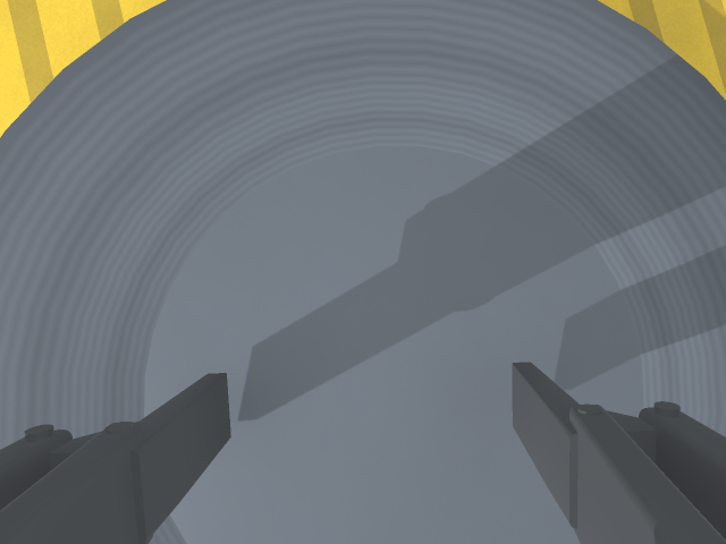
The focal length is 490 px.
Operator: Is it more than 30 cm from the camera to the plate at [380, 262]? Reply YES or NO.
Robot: NO
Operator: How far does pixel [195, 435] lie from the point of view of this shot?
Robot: Maybe 12.0 cm.
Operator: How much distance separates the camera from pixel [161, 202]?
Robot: Approximately 14.8 cm.
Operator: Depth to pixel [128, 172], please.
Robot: Depth: 14.6 cm.
